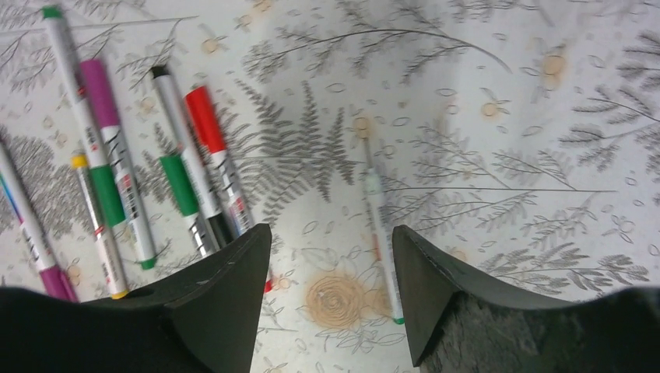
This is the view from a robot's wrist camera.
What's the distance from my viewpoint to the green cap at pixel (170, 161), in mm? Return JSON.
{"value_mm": 216}
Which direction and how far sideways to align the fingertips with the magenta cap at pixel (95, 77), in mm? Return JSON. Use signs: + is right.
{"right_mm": -148}
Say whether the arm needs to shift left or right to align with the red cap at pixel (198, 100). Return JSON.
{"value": "left"}
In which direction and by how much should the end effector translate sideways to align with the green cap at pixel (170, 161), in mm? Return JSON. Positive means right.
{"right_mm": -104}
